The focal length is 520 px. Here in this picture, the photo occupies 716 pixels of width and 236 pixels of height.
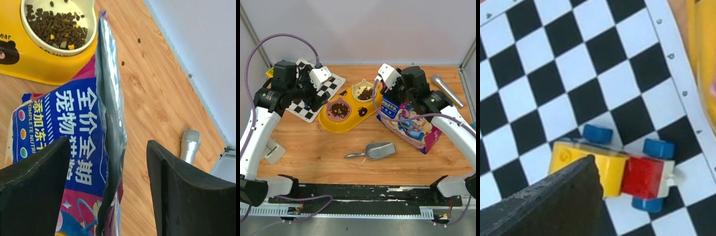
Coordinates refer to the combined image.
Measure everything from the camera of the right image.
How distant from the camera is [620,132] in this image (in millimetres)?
500

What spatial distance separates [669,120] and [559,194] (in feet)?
1.16

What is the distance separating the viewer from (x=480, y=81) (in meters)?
0.60

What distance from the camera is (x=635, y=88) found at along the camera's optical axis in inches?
19.47

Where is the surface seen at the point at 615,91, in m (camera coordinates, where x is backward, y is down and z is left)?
(-0.506, -0.025, -0.019)

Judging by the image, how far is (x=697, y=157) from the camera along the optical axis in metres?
0.45

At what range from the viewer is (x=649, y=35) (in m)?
0.49

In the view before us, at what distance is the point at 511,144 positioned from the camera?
0.57 m

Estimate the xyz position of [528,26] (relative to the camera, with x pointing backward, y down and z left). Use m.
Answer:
(-0.568, -0.093, 0.066)

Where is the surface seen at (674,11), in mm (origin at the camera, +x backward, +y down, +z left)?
(-479, -99, -70)

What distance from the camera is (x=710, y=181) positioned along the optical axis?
1.460 feet

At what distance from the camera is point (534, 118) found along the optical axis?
0.56 metres

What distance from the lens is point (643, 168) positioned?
435 mm

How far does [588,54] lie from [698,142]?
145 mm

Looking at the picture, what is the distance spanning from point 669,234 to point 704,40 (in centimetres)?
17.6
